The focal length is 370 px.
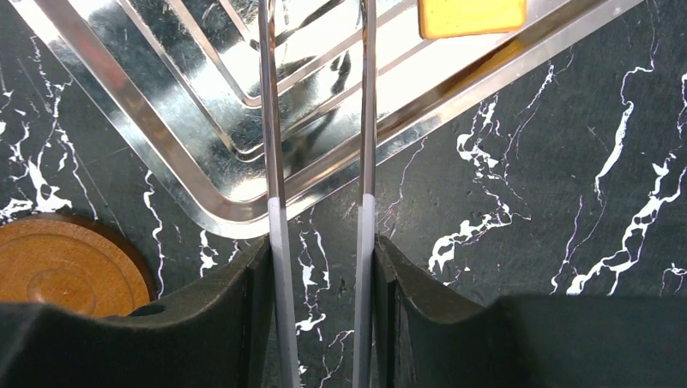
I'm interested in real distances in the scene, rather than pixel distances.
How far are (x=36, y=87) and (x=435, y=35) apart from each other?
219mm

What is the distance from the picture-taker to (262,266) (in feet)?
0.365

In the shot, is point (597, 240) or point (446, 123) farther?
point (597, 240)

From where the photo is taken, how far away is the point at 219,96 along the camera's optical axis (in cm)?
20.9

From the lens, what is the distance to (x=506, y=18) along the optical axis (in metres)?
0.197

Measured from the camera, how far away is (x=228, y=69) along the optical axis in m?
0.205

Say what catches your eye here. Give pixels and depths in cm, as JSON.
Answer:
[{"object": "saucer", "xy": [56, 264], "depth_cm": 22.3}, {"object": "square orange pastry", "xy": [472, 11], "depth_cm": 19.6}, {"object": "tray", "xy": [150, 118], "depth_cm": 20.7}]

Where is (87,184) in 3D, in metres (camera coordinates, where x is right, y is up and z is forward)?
(-0.153, 0.006, 0.219)

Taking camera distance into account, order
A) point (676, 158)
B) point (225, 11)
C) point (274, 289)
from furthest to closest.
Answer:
point (676, 158) > point (225, 11) > point (274, 289)

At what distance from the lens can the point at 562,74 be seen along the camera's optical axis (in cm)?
21.9

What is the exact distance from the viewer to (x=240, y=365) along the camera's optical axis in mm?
77

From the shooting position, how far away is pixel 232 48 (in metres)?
0.202

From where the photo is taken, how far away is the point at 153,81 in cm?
20.4

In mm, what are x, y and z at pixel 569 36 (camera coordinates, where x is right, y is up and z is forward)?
(123, 85, 201)

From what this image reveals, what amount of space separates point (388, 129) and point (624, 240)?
18.8 cm

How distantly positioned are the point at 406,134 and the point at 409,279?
0.433 ft

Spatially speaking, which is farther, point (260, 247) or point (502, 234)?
point (502, 234)

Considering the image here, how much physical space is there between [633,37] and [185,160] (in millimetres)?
270
